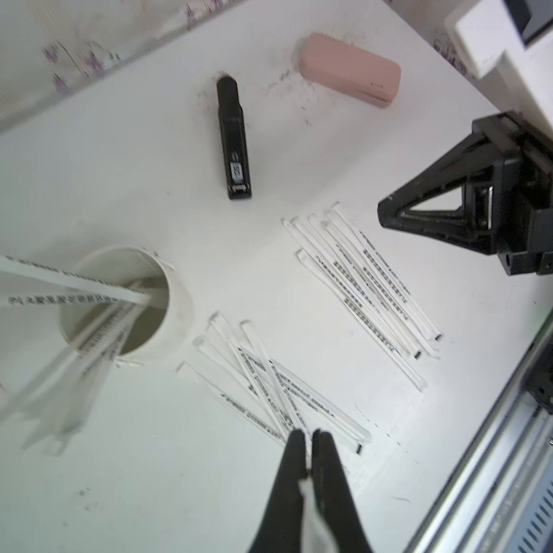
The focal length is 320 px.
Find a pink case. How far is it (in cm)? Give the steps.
Pixel: (338, 65)
Edges: (301, 51), (398, 88)
Span in pixels = sqrt((398 - 301)^2 + (88 - 51)^2) = 104 px
Physical span: about 16.4 cm
Distance = focal length * physical span / span in pixels = 320 * 16.4 / 104 = 50.5 cm
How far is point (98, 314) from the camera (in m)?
0.297
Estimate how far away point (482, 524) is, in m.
0.387
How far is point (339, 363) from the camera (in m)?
0.410
